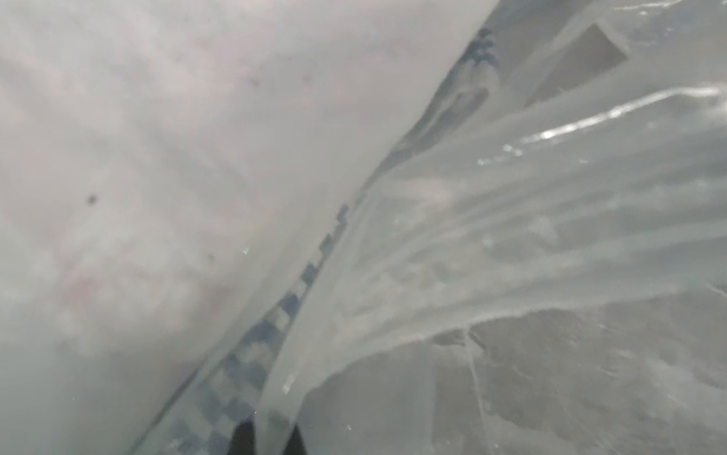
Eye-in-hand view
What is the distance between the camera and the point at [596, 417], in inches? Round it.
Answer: 7
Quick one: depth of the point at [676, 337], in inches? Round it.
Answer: 8
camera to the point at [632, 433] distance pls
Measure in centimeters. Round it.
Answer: 19
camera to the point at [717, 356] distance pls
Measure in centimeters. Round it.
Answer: 20
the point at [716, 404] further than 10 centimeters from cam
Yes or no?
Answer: yes
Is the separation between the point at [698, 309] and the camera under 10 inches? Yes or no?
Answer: yes
